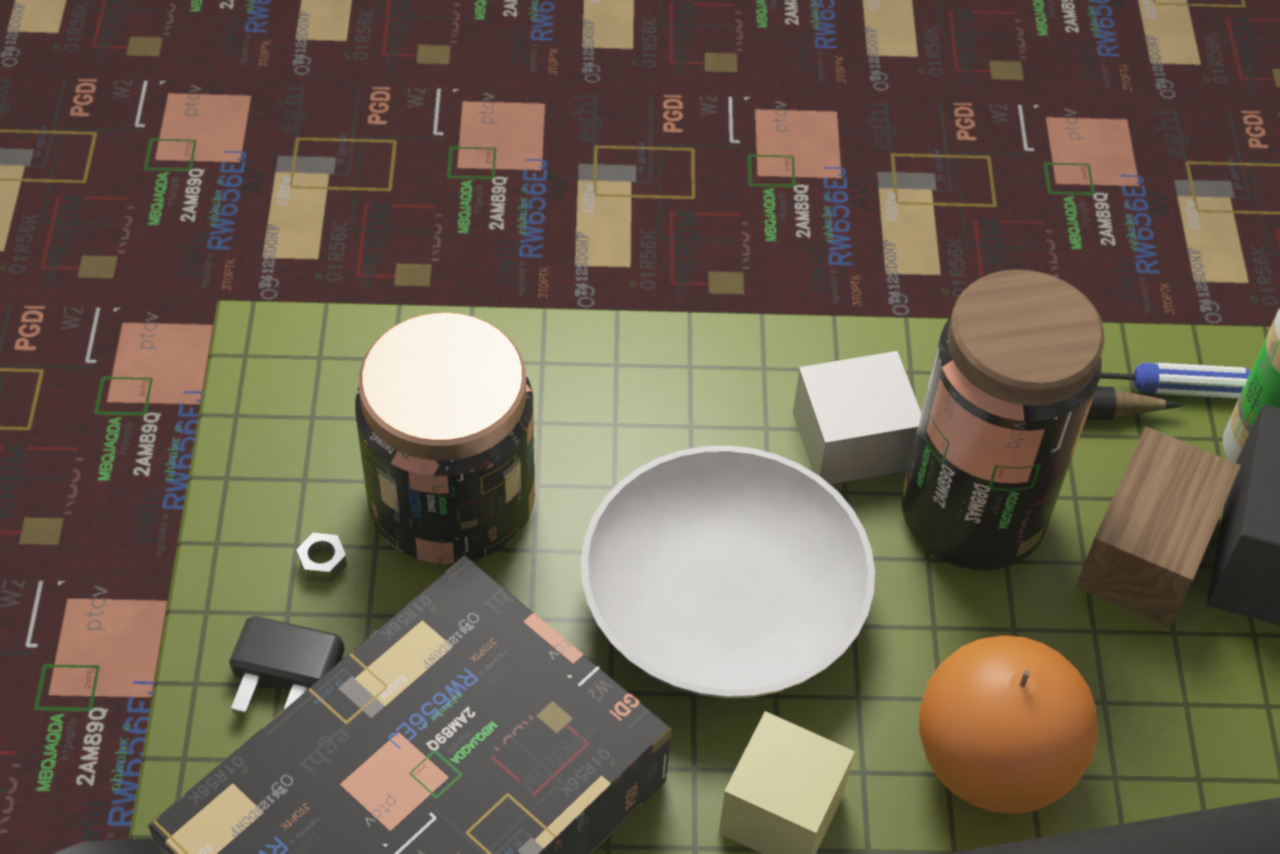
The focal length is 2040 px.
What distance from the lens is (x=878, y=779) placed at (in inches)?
34.52

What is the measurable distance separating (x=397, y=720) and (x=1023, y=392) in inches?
11.33

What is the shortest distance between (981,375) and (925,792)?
7.21 inches

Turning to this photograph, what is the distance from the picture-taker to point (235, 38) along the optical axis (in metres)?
2.17

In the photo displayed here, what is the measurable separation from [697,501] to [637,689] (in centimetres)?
9.7

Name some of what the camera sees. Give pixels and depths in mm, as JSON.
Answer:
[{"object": "screwdriver", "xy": [1186, 379], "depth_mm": 992}, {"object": "block", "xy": [1157, 526], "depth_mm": 908}]

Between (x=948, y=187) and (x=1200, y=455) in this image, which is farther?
(x=948, y=187)

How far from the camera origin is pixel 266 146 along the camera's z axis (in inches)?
81.96

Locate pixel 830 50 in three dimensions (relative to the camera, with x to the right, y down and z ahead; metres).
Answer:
(0.205, -0.405, 2.190)

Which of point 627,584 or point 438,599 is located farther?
point 627,584

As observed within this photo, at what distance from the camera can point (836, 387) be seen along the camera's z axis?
0.95 m

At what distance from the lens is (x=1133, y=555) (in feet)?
2.95

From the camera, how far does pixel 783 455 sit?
3.200ft

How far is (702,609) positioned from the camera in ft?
3.02

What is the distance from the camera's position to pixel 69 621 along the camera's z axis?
174.9 cm

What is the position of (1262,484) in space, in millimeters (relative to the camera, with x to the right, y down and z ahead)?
(275, 25, 900)

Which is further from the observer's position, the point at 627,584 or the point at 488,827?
the point at 627,584

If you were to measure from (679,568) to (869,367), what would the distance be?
133 mm
